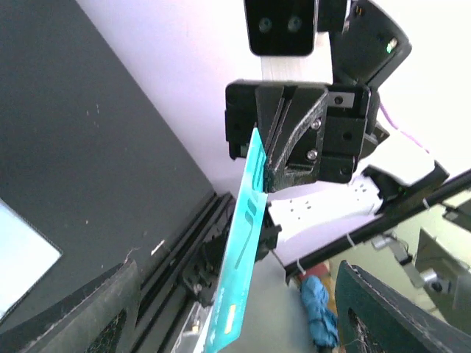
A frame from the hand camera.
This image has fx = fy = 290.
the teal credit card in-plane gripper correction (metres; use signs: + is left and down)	(+0.004, +0.025)
